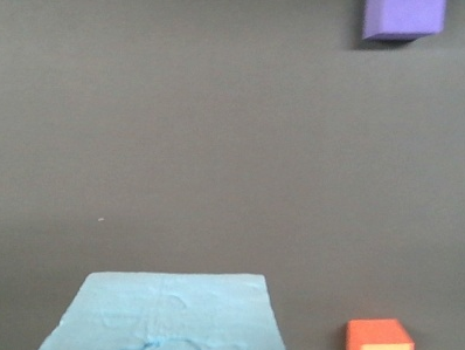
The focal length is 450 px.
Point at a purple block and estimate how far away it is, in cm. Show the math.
Location: (405, 0)
Edge pixels: (365, 2), (445, 5)
Apparent size = sqrt((445 - 365)^2 + (5 - 2)^2) = 80 px
True size ≈ 7.9 cm
Depth = focal length * true size / apparent size = 450 * 7.9 / 80 = 44.4 cm
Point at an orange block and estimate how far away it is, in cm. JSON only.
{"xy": [380, 345], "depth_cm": 53.8}
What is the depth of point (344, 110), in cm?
53.6
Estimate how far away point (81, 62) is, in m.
0.545
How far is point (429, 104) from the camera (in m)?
0.528
